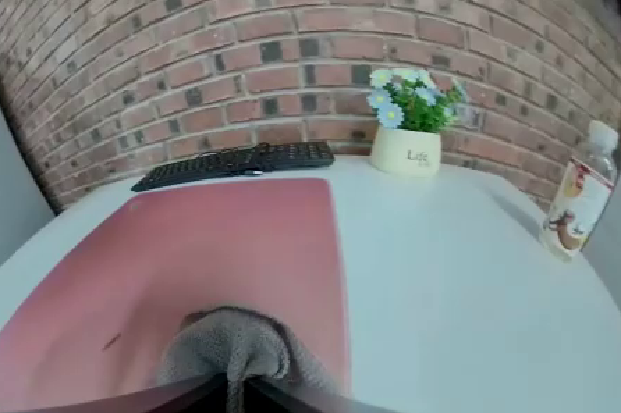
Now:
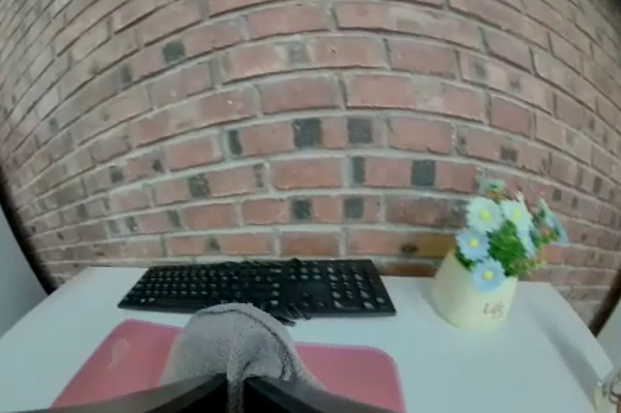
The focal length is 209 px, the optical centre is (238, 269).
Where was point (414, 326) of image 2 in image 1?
[353, 171]
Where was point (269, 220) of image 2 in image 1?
[247, 117]
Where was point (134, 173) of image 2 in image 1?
[142, 94]
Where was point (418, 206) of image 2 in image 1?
[359, 99]
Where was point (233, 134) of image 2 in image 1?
[218, 57]
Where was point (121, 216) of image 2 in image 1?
[131, 131]
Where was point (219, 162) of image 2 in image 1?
[208, 77]
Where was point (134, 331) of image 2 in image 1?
[146, 196]
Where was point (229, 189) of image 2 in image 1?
[215, 96]
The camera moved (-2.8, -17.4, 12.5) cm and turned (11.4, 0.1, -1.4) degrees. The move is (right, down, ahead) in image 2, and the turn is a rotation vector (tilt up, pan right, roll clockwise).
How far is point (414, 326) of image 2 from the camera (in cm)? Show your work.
Match in image 1: (353, 171)
Lens distortion: too large to triangulate
Depth: about 22.4 cm
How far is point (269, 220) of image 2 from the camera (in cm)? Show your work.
Match in image 1: (247, 117)
Lens distortion: too large to triangulate
Depth: about 36.0 cm
